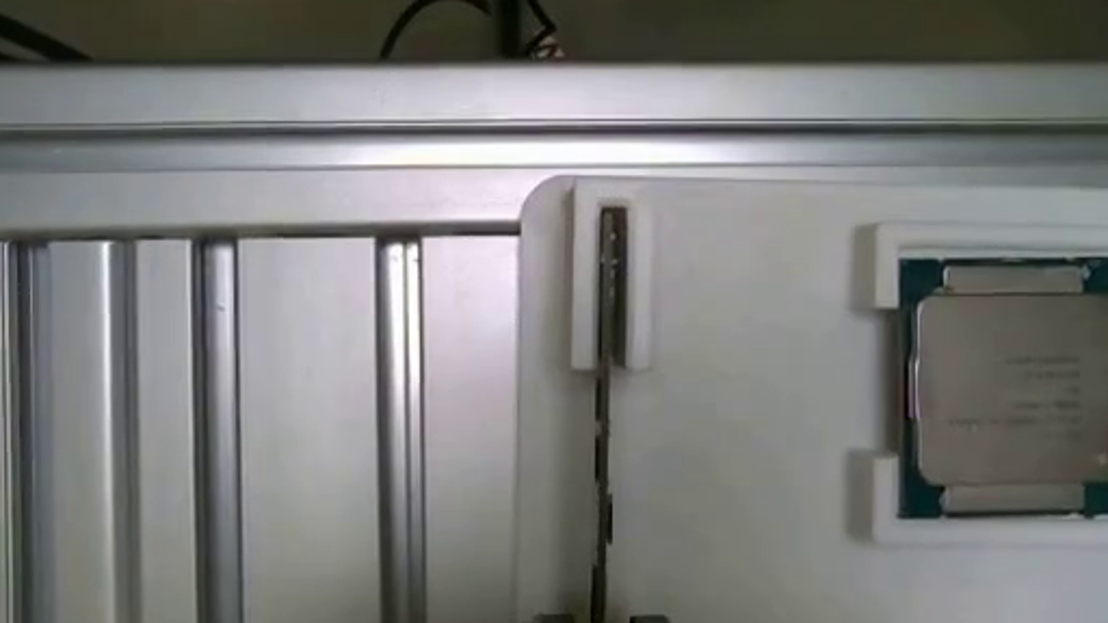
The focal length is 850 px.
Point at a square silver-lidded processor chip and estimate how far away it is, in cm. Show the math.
Position in the image: (1016, 377)
Opposite edges: (1017, 295), (1017, 485)
Size in pixels = 485 − 295 = 190 px
Actual size ≈ 3.8 cm
Depth = focal length × actual size / size in pixels = 850 × 3.8 / 190 = 17.0 cm
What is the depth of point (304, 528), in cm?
18.5
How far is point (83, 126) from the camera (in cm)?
18.3
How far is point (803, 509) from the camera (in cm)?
17.8
